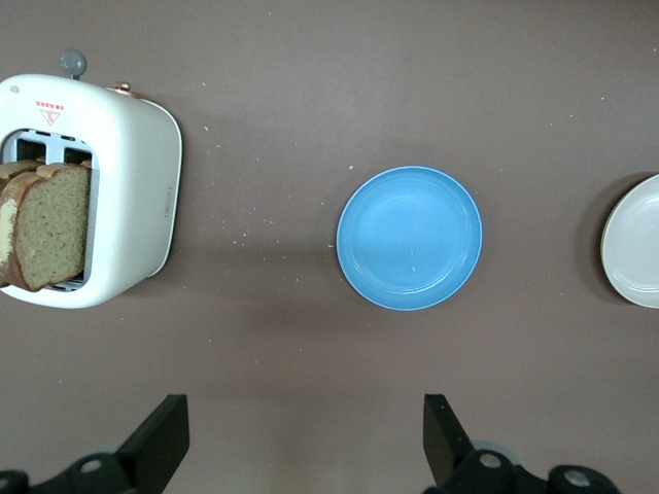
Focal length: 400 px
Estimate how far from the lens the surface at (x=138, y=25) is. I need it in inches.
19.3 in.
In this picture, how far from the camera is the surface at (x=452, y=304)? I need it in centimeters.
58.5 cm.
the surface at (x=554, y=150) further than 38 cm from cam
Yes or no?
Yes.
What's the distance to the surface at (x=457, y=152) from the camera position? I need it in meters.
0.541 m.
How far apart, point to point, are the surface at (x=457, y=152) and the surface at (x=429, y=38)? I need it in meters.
0.150 m.
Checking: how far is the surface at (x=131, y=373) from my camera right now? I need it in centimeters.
58.7 cm.
